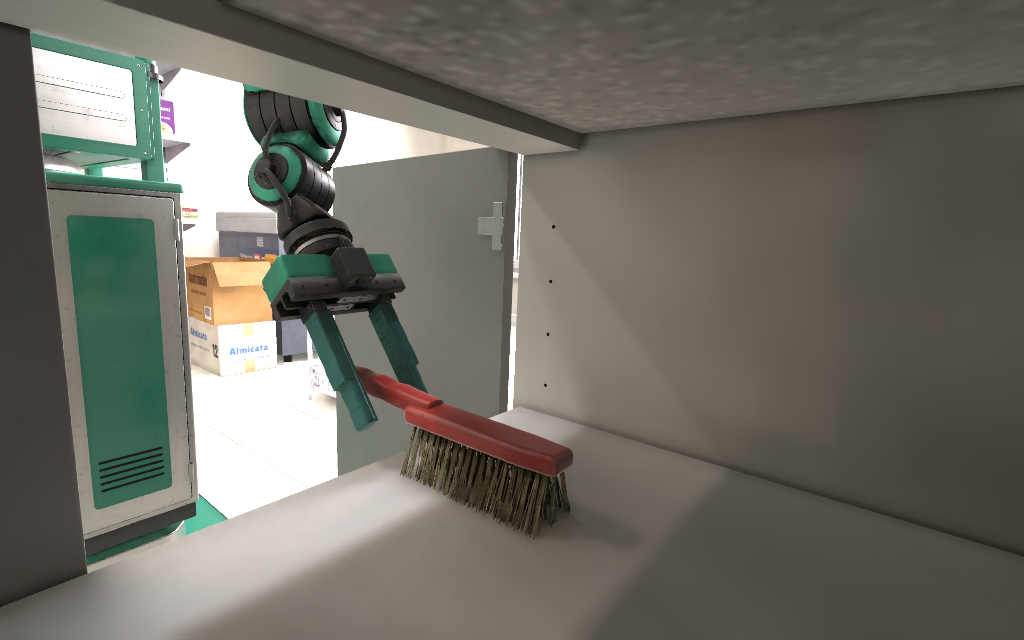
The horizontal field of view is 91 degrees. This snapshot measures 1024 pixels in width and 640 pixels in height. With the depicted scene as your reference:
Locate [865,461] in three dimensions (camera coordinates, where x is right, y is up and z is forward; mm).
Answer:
(296, -118, 420)

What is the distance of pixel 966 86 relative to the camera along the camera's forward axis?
35.0 cm

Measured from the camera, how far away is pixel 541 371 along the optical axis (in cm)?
62.0

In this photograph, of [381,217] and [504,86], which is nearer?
[504,86]

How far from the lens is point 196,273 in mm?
2459

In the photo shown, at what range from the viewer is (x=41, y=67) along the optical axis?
79.4 cm

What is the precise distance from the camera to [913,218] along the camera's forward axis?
15.14 inches

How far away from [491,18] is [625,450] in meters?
0.410

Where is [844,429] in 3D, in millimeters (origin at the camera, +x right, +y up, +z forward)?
(283, -93, 427)

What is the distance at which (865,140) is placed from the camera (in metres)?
0.398

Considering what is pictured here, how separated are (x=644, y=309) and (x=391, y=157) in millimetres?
3883

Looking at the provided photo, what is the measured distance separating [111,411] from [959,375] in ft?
3.293

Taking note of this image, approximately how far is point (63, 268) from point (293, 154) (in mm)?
423

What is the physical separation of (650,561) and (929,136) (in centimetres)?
37.3

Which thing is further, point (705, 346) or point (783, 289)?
point (705, 346)

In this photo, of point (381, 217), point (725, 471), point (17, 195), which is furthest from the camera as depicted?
point (381, 217)

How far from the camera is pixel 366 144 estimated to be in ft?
12.553

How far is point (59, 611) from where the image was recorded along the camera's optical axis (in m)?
0.277

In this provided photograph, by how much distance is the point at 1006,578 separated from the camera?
0.338 metres

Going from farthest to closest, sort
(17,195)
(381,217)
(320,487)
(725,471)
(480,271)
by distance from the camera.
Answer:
(381,217) > (480,271) > (725,471) > (320,487) > (17,195)

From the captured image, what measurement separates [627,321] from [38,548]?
1.615 ft

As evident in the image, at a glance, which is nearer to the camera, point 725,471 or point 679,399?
point 725,471

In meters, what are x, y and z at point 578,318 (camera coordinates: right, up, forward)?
(0.077, 0.002, 0.579)
